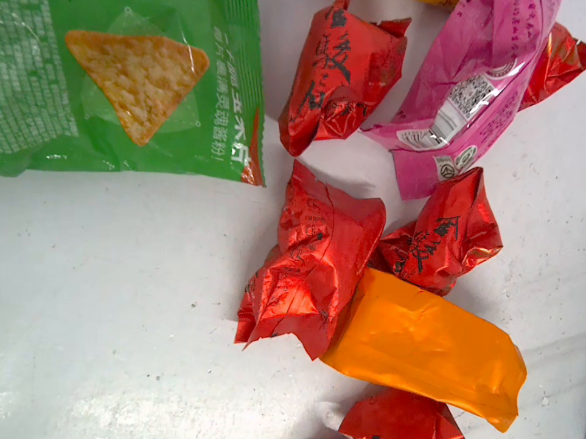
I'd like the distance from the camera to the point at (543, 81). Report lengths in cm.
22.1

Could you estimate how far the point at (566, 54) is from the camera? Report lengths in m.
0.217

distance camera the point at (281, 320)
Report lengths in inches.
8.2

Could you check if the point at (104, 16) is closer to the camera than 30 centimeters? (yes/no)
yes

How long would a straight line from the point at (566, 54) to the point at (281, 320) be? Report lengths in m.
0.207

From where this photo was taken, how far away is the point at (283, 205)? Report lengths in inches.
8.4

